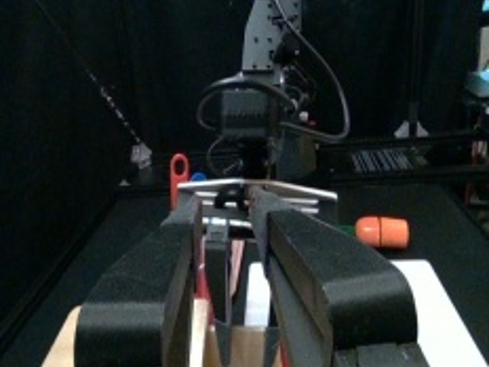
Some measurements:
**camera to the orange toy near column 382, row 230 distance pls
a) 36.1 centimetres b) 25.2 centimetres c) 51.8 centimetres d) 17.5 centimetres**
c

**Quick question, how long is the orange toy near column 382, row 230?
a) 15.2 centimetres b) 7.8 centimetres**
b

